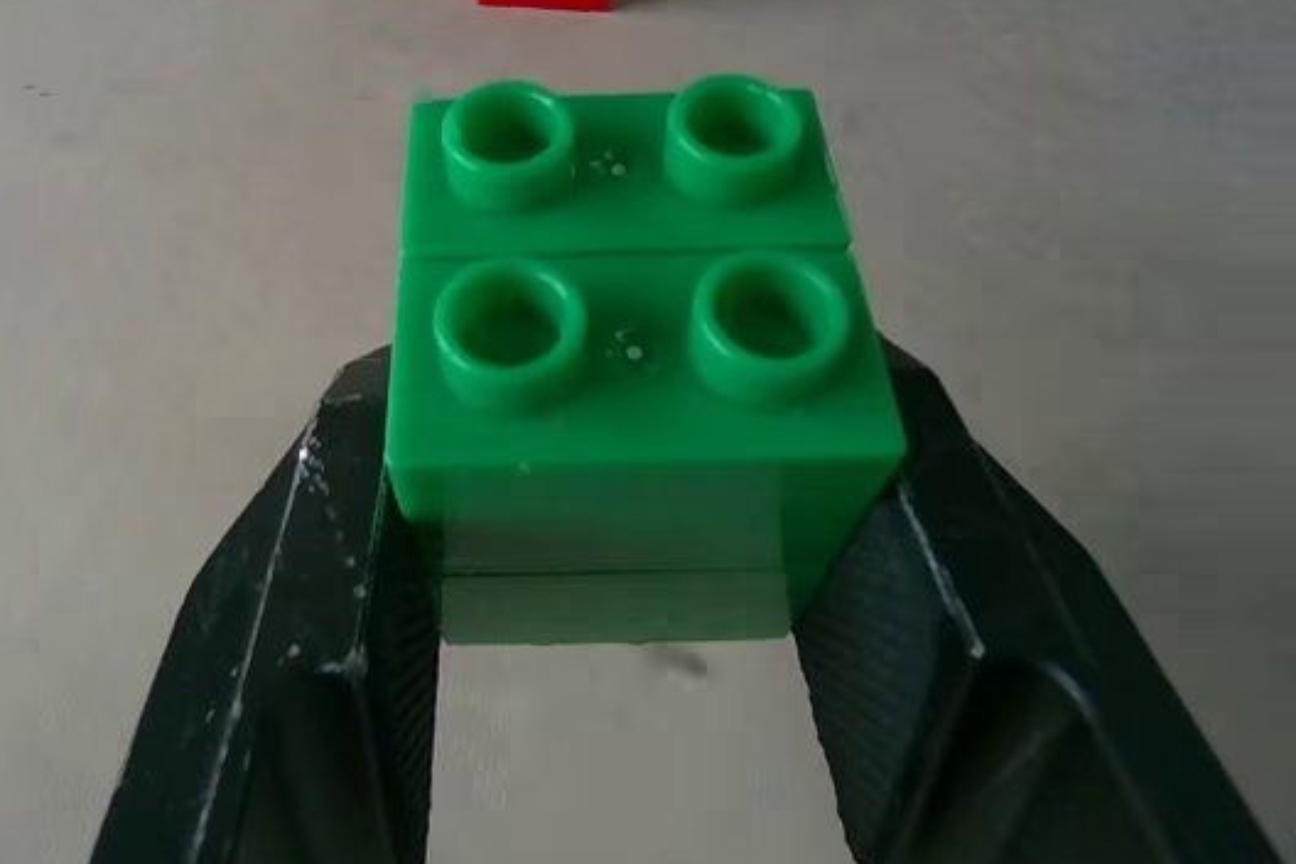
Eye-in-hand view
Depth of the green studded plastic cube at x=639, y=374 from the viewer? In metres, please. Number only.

0.066

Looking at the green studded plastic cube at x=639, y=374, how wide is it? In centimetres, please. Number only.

3.4

